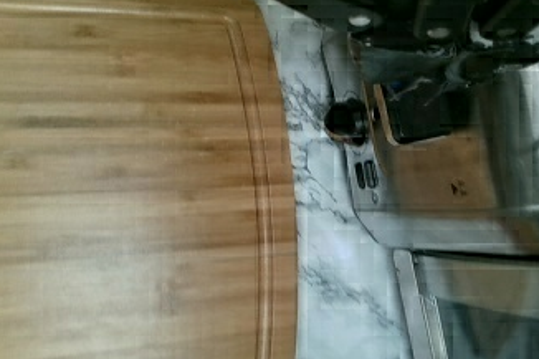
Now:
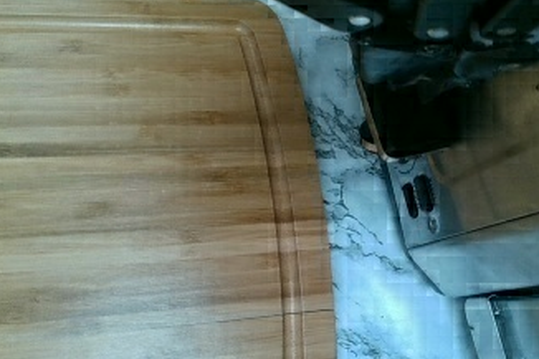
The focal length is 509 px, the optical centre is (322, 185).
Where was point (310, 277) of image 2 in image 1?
[280, 228]
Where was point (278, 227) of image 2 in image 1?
[256, 189]
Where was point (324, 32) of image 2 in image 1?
[298, 18]
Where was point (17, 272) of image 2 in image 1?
[51, 221]
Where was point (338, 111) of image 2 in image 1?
[306, 90]
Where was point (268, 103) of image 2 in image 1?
[250, 86]
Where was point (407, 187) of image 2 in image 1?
[358, 165]
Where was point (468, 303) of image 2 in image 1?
[396, 252]
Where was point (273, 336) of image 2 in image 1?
[251, 273]
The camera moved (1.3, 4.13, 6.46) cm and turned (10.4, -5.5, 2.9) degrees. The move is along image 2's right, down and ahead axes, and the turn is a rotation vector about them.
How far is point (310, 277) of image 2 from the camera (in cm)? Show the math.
In image 1: (280, 228)
Lens distortion: small
Corrected for the turn = (280, 228) rotated by (-10.4, 5.5, -2.9) degrees = (333, 324)
Disparity in y = 324 − 277 = 47 px
Pixels from centre = 324 − 185 = 139 px
Depth = (focal length × move down − pixels from centre × move ahead) / disparity = (509 × 4.13 − 139 × 6.46) / 47 = (2102.17 − 897.94) / 47 = 1204.23 / 47 = 25.6 cm
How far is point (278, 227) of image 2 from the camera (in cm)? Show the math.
In image 1: (256, 189)
Lens distortion: small
Corrected for the turn = (256, 189) rotated by (-10.4, 5.5, -2.9) degrees = (307, 284)
Disparity in y = 284 − 227 = 57 px
Pixels from centre = 284 − 185 = 99 px
Depth = (focal length × move down − pixels from centre × move ahead) / disparity = (509 × 4.13 − 99 × 6.46) / 57 = (2102.17 − 639.54) / 57 = 1462.63 / 57 = 25.7 cm
